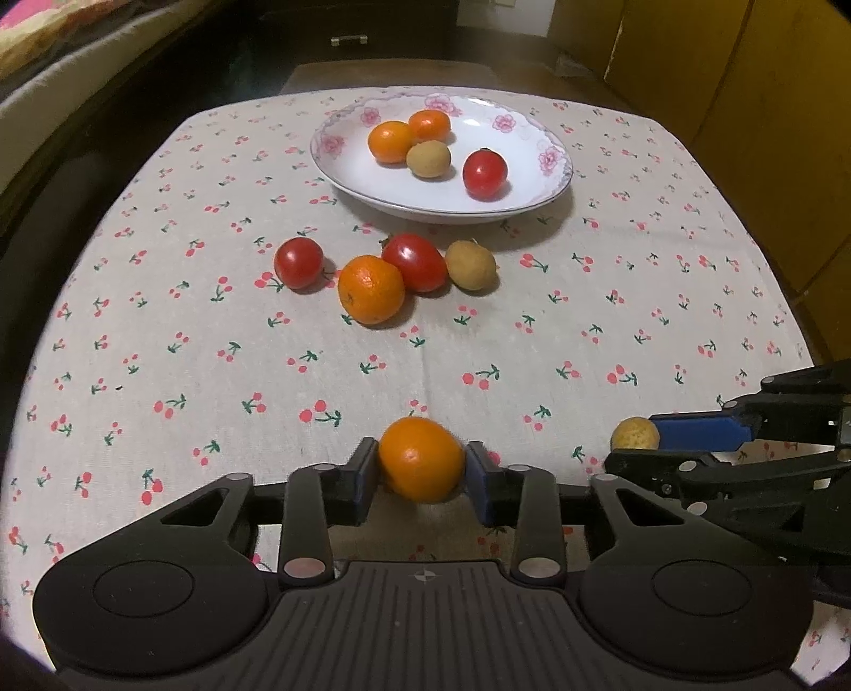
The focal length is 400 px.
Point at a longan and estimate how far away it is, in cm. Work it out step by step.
Position in the image: (469, 265)
Endpoints: (469, 241), (473, 292)
Size in pixels = sqrt((473 - 469)^2 + (292 - 241)^2) = 51 px
Real size ≈ 2.9 cm
Distance from the camera = focal length * real size / size in pixels = 400 * 2.9 / 51 = 22.7 cm
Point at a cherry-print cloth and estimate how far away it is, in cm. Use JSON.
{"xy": [532, 346], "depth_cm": 21.1}
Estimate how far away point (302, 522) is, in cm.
7.6
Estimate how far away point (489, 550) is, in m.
0.16
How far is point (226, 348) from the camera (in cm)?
19.5
